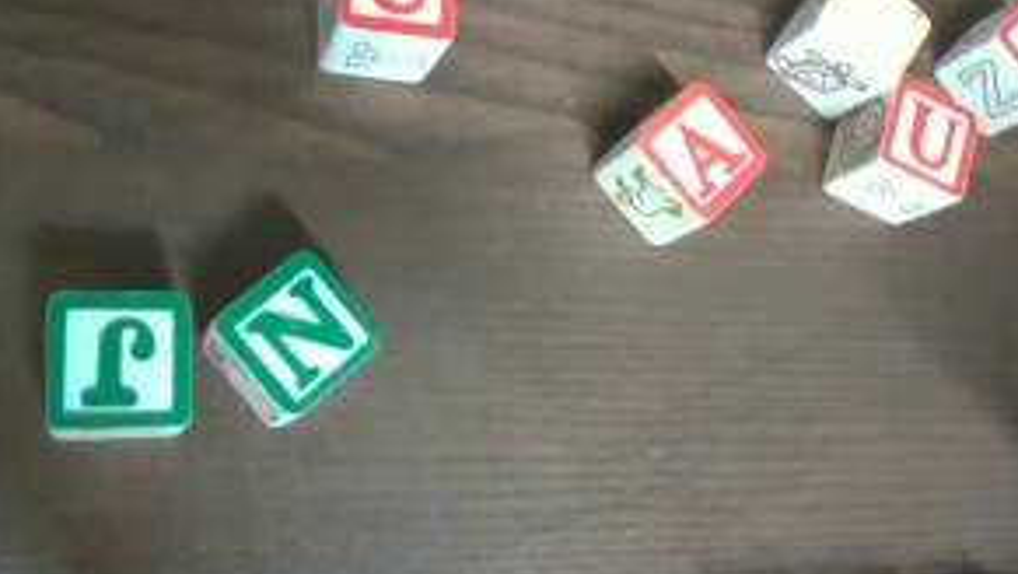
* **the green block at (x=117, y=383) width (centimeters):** 3
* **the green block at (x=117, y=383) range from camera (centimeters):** 25
